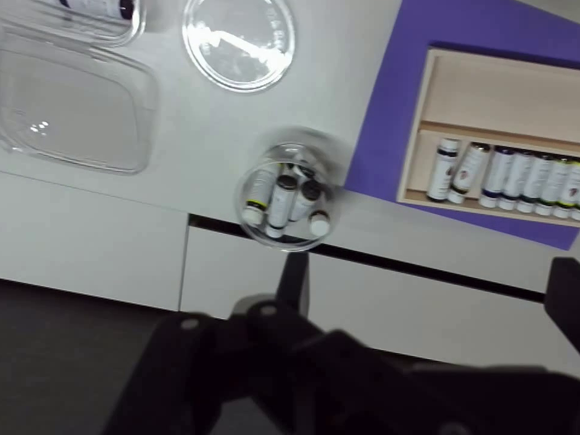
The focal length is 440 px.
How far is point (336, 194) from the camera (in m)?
0.572
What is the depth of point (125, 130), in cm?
52.6
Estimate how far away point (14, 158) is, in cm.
54.1
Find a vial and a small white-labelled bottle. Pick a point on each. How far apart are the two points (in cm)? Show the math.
Vial: pixel (478, 151), depth: about 51.9 cm
Small white-labelled bottle: pixel (502, 164), depth: about 52.6 cm
Offset across the image: about 3.3 cm
Depth offset = 52.6 - 51.9 = 0.7 cm
Distance = sqrt(offset across the image^2 + depth offset^2) = sqrt(3.3^2 + 0.7^2) = 3.4 cm
